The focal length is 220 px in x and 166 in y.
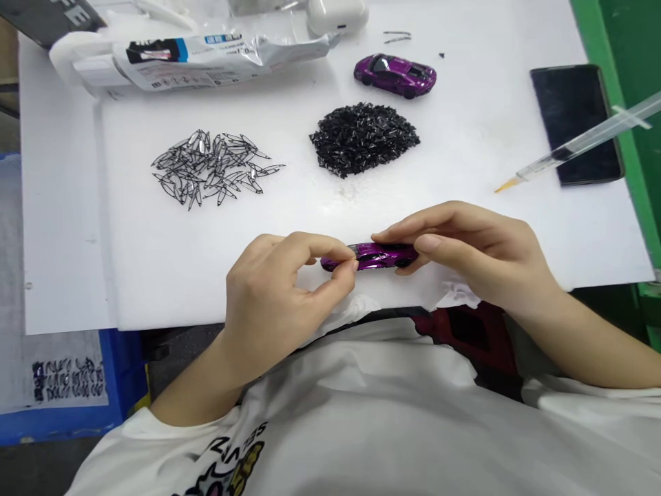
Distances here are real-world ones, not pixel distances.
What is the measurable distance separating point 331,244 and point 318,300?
1.79 inches

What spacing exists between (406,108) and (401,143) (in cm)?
5.3

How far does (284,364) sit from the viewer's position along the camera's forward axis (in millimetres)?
264

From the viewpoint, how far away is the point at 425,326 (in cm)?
34.7

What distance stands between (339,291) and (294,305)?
31 millimetres

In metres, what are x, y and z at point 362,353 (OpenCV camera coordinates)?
(0.040, 0.177, 0.274)

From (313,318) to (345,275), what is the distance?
4.0cm

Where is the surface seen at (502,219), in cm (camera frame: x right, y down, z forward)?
(9.4, -2.0, 12.3)

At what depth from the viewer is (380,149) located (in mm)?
194

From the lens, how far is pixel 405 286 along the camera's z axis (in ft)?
0.63

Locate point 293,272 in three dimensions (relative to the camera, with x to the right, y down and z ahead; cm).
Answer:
(-2.0, 1.8, 11.4)

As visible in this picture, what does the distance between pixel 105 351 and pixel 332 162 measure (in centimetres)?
46.3

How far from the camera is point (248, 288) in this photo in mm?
109

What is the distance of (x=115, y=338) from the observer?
31.9 cm

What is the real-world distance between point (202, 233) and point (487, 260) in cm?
21.1

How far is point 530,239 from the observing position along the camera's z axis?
120mm

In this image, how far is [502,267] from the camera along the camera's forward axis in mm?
115

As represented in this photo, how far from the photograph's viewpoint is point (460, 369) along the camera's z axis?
0.925ft
